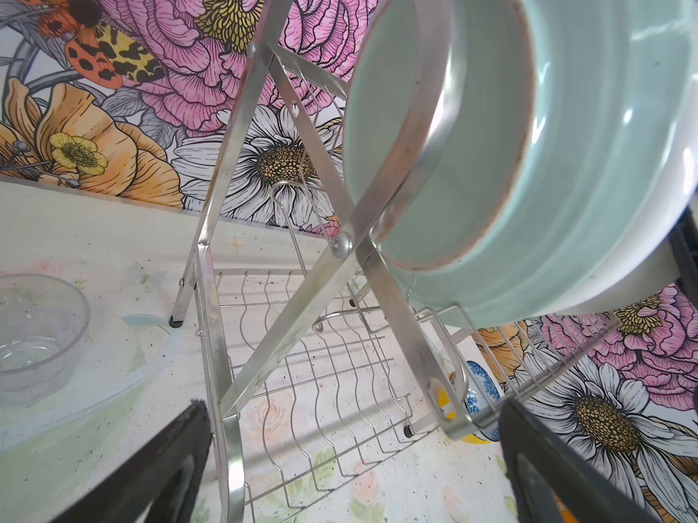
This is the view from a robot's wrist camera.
- Tell me whether the point at (557, 181) is closer to the camera than the point at (107, 419).
= Yes
- Tell me whether the point at (662, 100) is closer to the camera than the point at (493, 451).
= Yes
- Tell me whether the point at (427, 144) is closer to the camera than the point at (38, 93).
= Yes
- Quick one: depth of the point at (469, 242) (m)?
= 0.127
- How far do you reckon the point at (493, 451) is from the point at (427, 144) (m)?
= 0.648
- Measure the point at (662, 100) to the point at (469, 242), straight line. (Unit: m)
= 0.070
